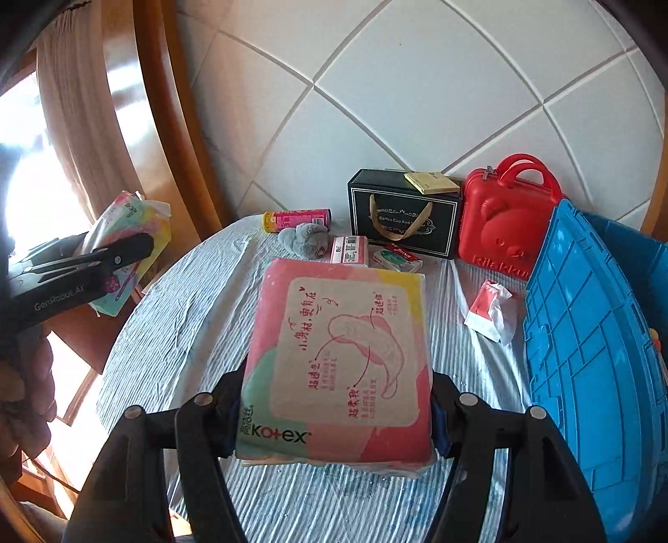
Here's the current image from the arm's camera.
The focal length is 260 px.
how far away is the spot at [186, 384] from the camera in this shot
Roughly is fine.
45 cm

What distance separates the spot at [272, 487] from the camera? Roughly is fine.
31 cm

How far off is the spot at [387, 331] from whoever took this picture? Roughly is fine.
9 cm

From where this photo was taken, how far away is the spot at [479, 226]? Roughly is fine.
50 cm

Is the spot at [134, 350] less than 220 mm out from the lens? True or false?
false

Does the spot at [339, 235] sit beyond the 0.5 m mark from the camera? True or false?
true

